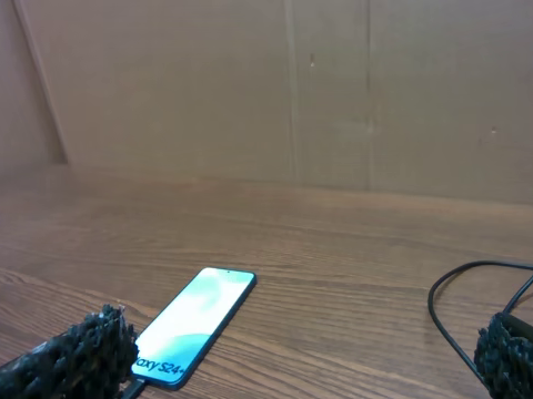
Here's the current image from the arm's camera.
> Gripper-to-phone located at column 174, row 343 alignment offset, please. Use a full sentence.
Centering the claw on the phone located at column 174, row 343 means moving it 13.2 cm left and 19.5 cm down.
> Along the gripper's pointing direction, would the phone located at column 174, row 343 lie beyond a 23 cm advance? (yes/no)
No
